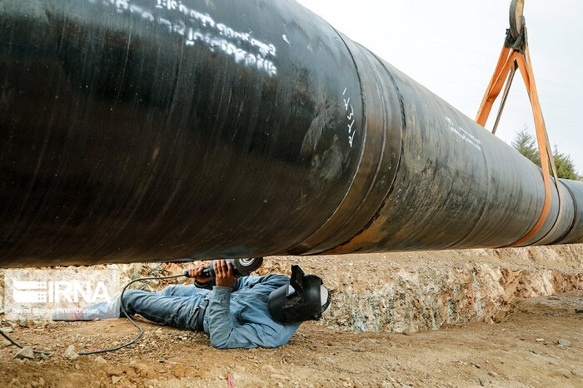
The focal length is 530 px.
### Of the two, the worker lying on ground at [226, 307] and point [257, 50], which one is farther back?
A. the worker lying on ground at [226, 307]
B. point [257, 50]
A

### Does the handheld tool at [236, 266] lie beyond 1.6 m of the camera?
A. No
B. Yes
B

